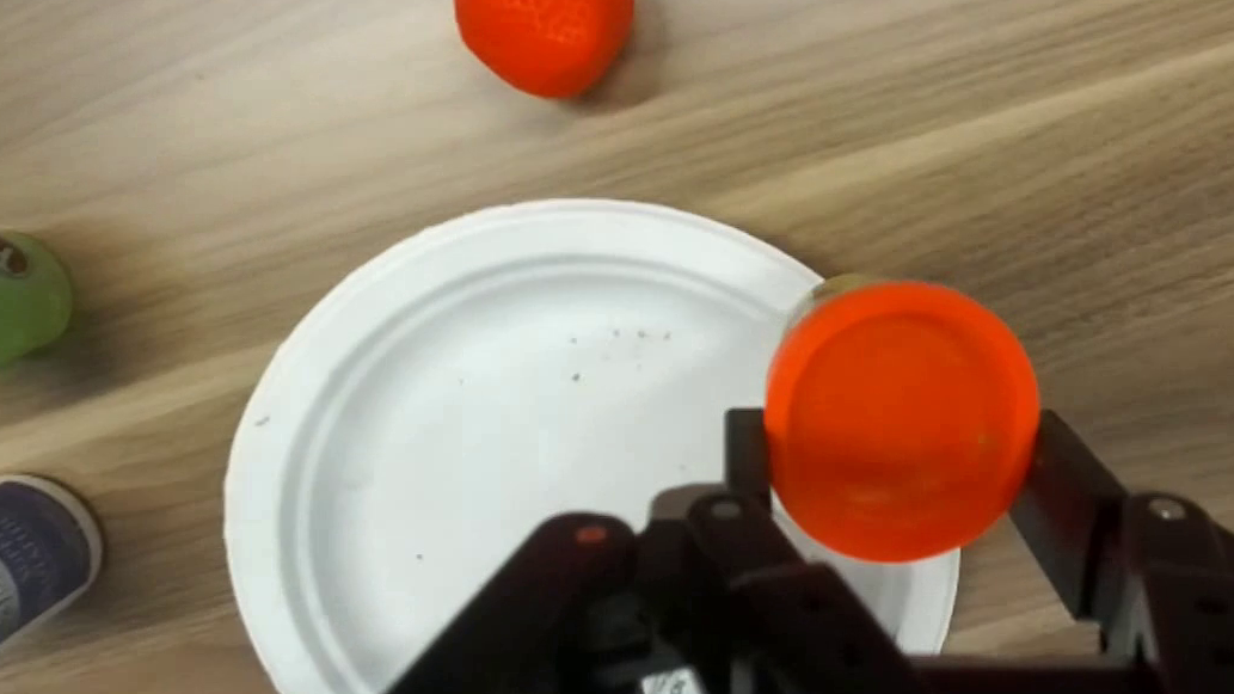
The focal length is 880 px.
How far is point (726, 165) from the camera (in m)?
0.255
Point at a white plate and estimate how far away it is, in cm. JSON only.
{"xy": [444, 456], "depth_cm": 27.5}
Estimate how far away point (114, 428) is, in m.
0.275
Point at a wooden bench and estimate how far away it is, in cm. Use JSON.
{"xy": [1160, 147], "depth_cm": 25.3}
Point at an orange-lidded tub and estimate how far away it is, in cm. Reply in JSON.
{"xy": [903, 413], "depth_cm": 15.9}
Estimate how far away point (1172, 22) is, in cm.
24.5
